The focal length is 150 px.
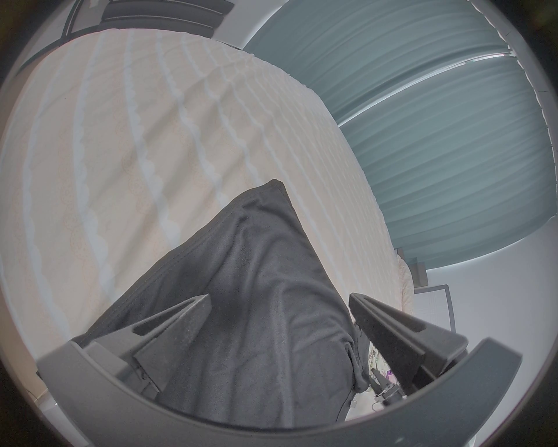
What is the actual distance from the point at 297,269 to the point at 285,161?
0.22 meters

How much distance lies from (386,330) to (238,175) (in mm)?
228

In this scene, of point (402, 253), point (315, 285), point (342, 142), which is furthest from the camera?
point (402, 253)

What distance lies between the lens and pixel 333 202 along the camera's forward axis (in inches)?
16.39

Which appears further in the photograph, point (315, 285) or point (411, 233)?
point (411, 233)

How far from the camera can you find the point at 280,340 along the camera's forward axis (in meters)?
0.17

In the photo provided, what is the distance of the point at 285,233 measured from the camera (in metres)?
0.23

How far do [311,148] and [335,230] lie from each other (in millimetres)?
259

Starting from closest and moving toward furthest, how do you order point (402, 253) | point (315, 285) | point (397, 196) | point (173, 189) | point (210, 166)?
point (173, 189), point (210, 166), point (315, 285), point (397, 196), point (402, 253)

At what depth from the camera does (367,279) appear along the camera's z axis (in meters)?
0.45

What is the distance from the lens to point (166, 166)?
0.464 ft

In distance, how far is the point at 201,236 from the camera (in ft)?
0.50

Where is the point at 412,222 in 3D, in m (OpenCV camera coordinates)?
(1.313, -0.005, 1.172)

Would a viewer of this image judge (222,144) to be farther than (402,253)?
No

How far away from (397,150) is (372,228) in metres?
0.91

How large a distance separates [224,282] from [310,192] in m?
0.27

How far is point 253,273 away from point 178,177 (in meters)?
0.14

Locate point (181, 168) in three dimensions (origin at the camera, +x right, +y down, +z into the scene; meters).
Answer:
(-0.115, -0.065, 0.154)

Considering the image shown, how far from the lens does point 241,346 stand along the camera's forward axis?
13.9 cm

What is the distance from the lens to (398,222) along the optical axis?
49.62 inches

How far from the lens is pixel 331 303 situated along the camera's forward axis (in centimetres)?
27.0

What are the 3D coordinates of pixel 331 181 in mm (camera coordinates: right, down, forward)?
(168, -132, 455)

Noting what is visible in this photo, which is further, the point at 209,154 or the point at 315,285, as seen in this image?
the point at 315,285
